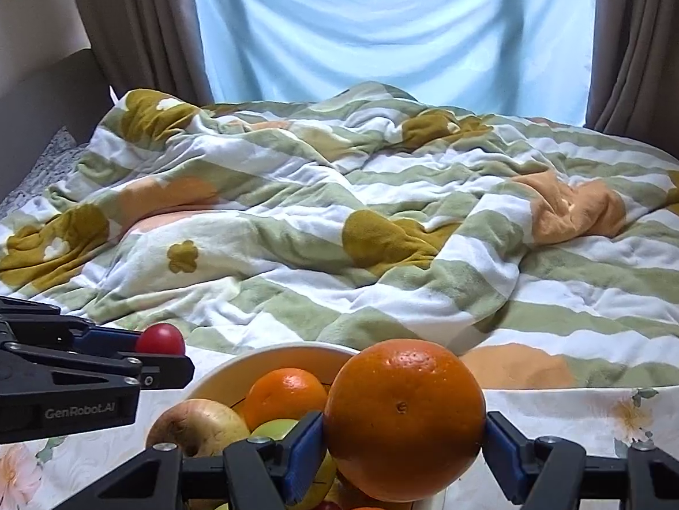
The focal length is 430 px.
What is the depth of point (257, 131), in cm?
80.9
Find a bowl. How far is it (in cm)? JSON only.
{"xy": [227, 386], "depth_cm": 29.1}
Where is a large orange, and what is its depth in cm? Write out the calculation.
Pixel: (403, 425)
Edges: (335, 457), (474, 379)
Span in the image = sqrt((474 - 335)**2 + (457 - 379)**2) = 159 px
True span ~ 4.7 cm
Distance from the camera = focal length * true span / span in the image = 430 * 4.7 / 159 = 12.7 cm
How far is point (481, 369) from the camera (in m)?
0.488
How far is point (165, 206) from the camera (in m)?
0.771
